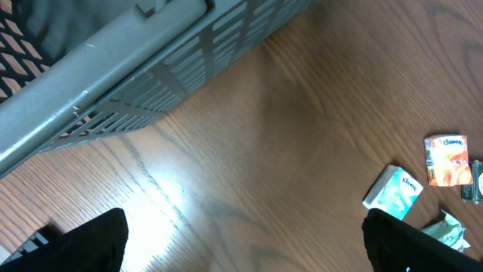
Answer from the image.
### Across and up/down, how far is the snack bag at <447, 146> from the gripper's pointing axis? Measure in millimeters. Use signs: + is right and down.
[297, 97]

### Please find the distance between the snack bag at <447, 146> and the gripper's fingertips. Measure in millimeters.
395

